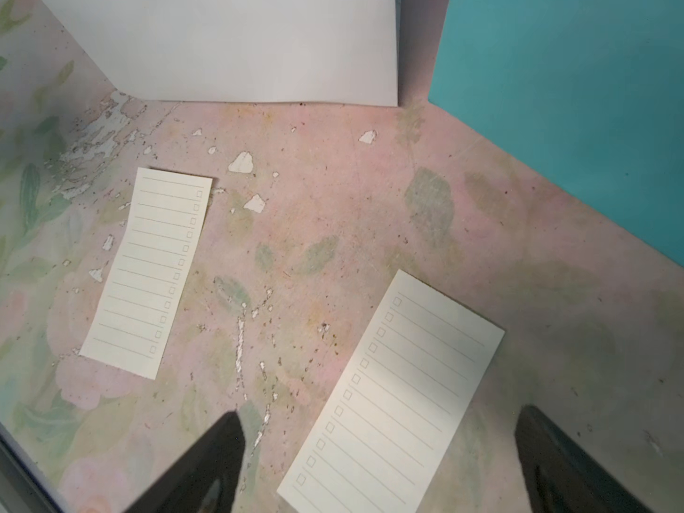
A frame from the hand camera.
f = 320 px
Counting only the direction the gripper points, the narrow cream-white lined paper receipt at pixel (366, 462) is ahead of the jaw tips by 2 inches.
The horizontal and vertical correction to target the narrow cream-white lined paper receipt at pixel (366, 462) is 0 inches left and 4 inches down.
